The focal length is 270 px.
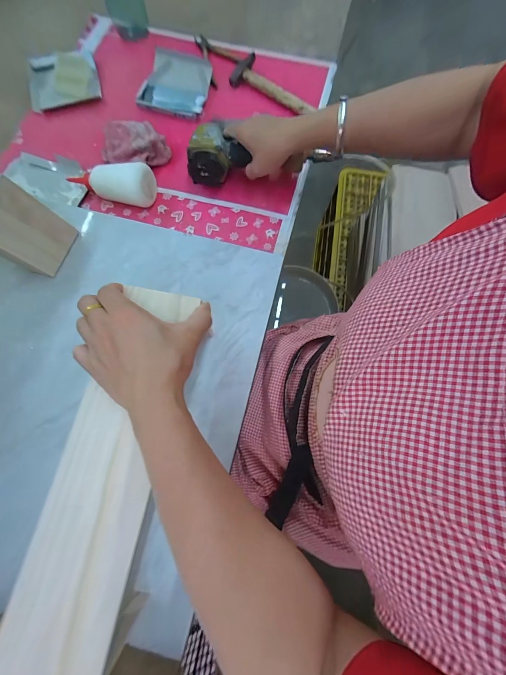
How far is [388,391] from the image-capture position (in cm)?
17.8

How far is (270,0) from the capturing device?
2.532 feet

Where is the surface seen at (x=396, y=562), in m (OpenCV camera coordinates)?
(0.076, 0.119, 0.144)

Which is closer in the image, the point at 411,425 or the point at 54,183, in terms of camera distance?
the point at 411,425

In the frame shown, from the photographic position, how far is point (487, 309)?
0.494 feet

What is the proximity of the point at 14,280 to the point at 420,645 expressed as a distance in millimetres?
578

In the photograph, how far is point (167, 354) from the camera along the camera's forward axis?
0.234m

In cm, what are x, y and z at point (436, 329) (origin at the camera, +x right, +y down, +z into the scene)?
(10.9, -0.4, 16.2)

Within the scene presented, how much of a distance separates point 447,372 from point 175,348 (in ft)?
0.655

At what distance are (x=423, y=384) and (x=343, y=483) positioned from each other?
0.270ft

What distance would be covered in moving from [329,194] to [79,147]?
1445mm

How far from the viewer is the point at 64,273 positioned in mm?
430

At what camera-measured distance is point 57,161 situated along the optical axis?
50.2 centimetres

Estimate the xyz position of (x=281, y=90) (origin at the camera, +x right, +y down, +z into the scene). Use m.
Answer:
(0.056, -0.490, 0.542)

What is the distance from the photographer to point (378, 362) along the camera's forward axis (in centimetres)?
18.2

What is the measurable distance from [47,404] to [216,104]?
62.5 centimetres

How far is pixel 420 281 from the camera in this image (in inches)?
7.71

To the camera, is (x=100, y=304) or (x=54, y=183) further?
(x=54, y=183)

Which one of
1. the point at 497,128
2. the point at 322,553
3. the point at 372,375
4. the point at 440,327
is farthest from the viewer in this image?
the point at 322,553

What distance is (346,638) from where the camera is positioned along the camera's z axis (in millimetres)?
169

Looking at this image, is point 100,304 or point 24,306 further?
point 24,306

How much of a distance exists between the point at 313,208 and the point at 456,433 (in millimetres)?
1775

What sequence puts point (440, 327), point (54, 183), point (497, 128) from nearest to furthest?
point (440, 327)
point (497, 128)
point (54, 183)
